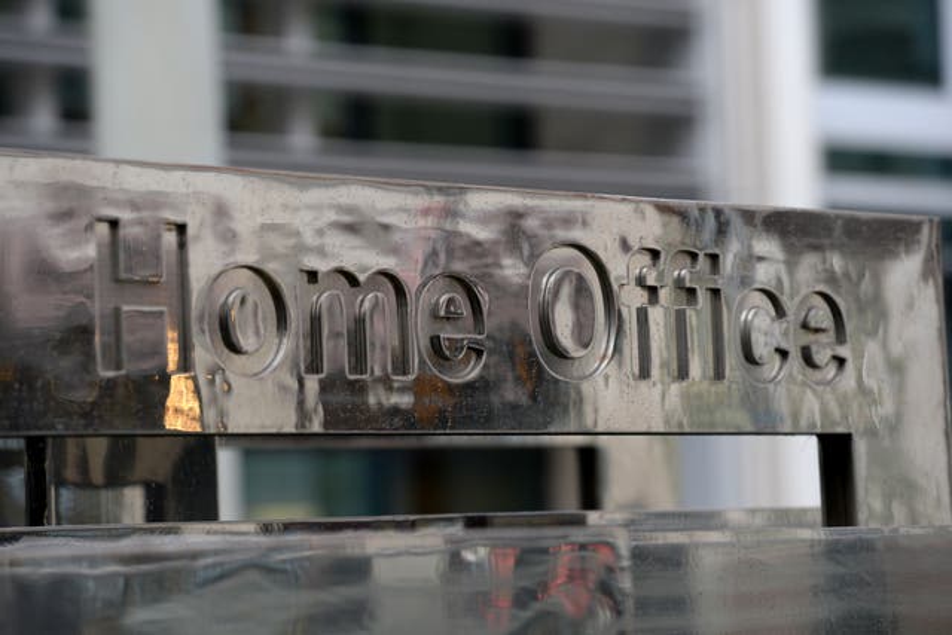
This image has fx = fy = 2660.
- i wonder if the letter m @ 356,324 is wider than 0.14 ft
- yep
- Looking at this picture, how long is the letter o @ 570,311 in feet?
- 0.4 ft
